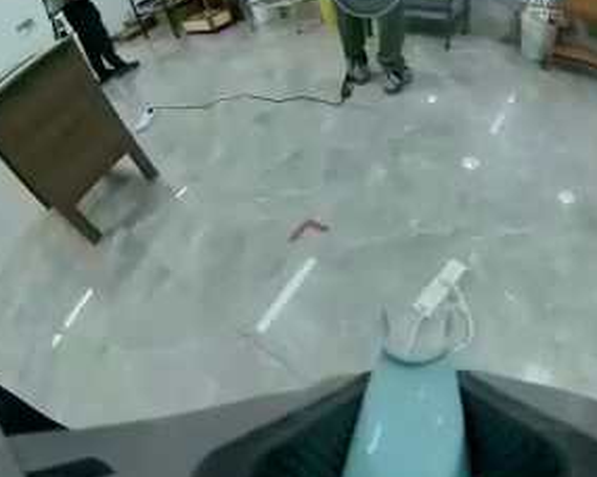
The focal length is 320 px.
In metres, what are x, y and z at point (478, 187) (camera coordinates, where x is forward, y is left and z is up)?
(0.977, -0.621, 0.182)

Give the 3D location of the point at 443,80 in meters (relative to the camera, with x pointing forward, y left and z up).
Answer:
(1.444, -0.719, 0.858)

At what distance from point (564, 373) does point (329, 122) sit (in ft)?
4.474

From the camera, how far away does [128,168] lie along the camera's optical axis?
1764mm

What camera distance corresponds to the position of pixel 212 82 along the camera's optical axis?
215.2 cm

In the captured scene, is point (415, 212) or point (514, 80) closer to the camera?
point (415, 212)

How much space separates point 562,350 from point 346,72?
1.648m

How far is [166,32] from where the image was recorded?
12.388 feet

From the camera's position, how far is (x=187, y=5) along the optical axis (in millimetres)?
3287

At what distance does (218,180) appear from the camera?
4.695 feet

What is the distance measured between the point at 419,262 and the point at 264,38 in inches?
97.17

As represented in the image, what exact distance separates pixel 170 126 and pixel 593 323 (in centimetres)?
222.4

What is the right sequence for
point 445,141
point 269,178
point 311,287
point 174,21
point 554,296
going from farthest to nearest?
point 174,21
point 269,178
point 445,141
point 311,287
point 554,296

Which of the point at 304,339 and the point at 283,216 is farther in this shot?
the point at 283,216

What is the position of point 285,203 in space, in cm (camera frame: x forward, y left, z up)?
(121.8, 4.9, 12.7)

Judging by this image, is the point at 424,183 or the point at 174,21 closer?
the point at 424,183

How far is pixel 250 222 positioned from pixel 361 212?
41.3cm

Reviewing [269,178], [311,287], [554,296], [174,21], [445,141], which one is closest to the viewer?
[554,296]

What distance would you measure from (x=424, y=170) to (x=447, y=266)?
434 mm

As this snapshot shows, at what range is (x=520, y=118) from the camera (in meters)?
1.113

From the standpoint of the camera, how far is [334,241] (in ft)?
3.434

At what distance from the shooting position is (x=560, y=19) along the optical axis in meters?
1.075

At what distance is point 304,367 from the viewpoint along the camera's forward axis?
84.6cm
